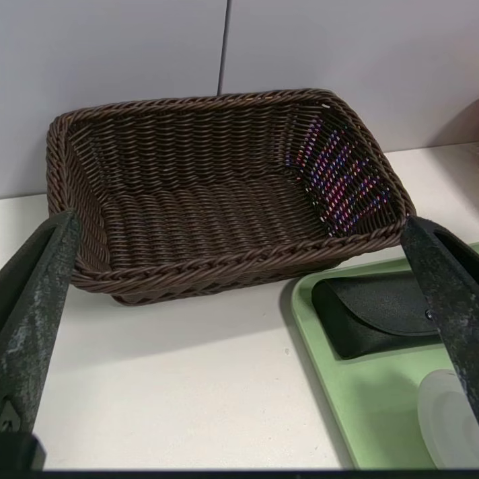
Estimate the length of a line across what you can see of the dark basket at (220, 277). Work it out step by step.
Real size ≈ 19.0 cm
Edges: (214, 96), (244, 287)
Apparent size = √((244 − 214)² + (287 − 96)²) = 193 px
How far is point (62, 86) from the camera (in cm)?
39.0
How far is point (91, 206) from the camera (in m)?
0.431
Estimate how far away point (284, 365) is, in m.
0.378
